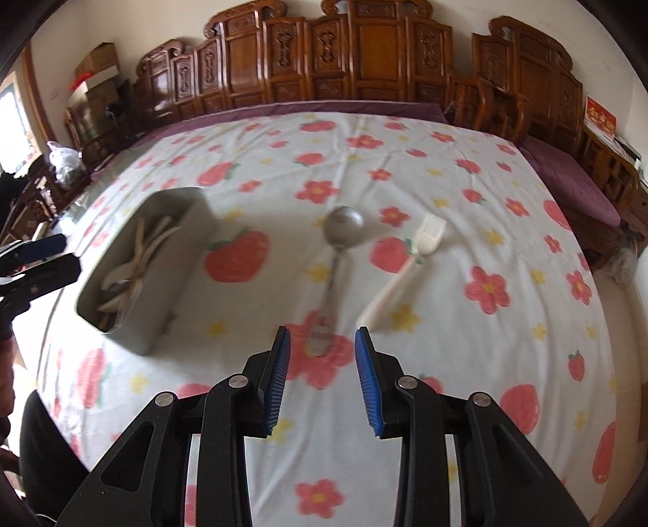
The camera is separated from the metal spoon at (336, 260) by 252 mm.
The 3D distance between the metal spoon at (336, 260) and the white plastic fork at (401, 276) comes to 67 mm.
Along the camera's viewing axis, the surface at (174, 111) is 1180 mm out.
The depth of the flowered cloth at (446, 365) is 177 mm.
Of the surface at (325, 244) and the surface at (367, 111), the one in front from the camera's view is the surface at (325, 244).
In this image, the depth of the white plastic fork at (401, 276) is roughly 227 mm.
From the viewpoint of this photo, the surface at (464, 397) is 158 mm away.
